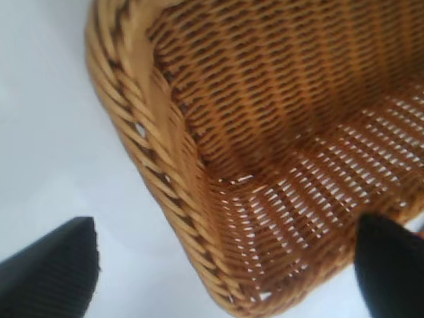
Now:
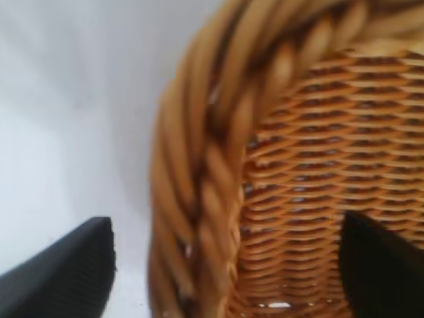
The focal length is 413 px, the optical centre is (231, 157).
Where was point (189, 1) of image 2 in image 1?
out of view
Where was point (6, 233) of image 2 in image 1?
out of view
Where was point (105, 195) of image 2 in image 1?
[60, 43]
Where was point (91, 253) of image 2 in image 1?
on the gripper
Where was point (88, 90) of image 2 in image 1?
out of view
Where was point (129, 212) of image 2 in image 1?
[79, 62]
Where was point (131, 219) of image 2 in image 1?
[79, 69]
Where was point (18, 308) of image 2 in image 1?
on the gripper
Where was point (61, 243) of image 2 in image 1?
on the gripper
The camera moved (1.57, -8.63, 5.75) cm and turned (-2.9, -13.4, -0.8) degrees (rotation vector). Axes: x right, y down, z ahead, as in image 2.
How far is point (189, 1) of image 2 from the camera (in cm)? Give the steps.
Match in image 1: out of view, so can't triangulate
Depth ≈ 14.2 cm
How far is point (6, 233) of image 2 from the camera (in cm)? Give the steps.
Match in image 1: out of view, so can't triangulate
Depth ≈ 16.6 cm
